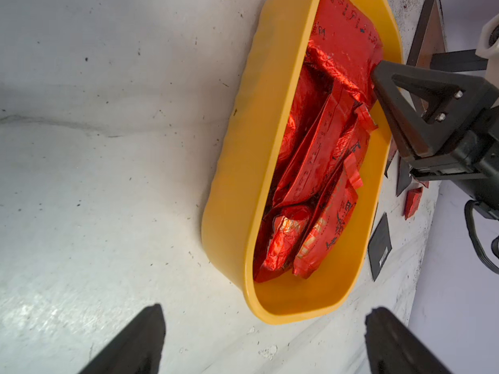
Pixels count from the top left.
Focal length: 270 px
From fingertips to the yellow storage box at (266, 97), what's the distance (cm)?

approx. 12 centimetres

